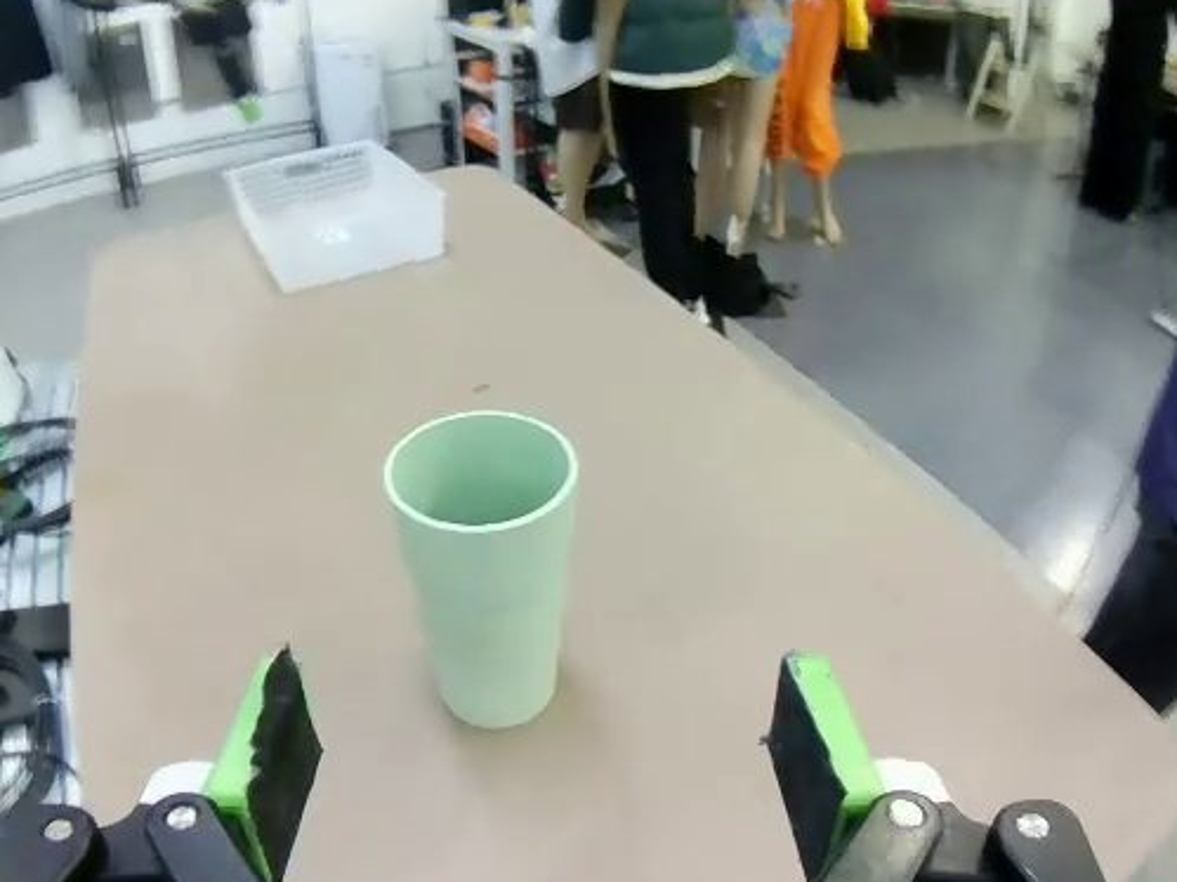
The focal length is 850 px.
Q1. The pale mint green cup — how wide is it in reality, in cm? Just the number.
A1. 7.5

Q2. Tell me how far into the scene the pale mint green cup sits, measured from the camera. In cm, please. Just the number.
A2. 36.1

